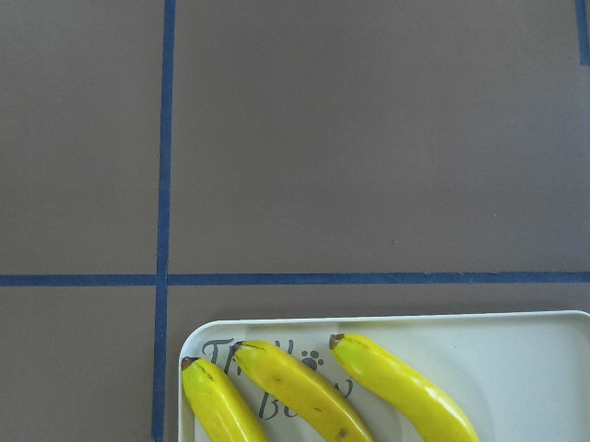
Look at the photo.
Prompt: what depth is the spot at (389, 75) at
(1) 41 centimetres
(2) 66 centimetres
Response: (1) 41 centimetres

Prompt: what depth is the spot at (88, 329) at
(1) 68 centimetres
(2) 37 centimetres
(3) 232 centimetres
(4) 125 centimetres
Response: (2) 37 centimetres

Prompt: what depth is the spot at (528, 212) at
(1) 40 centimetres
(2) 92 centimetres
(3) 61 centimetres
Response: (1) 40 centimetres

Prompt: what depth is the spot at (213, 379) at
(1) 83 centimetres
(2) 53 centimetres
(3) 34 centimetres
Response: (3) 34 centimetres

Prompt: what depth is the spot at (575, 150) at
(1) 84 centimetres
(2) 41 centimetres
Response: (2) 41 centimetres

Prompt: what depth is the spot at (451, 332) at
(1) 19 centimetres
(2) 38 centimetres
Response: (2) 38 centimetres

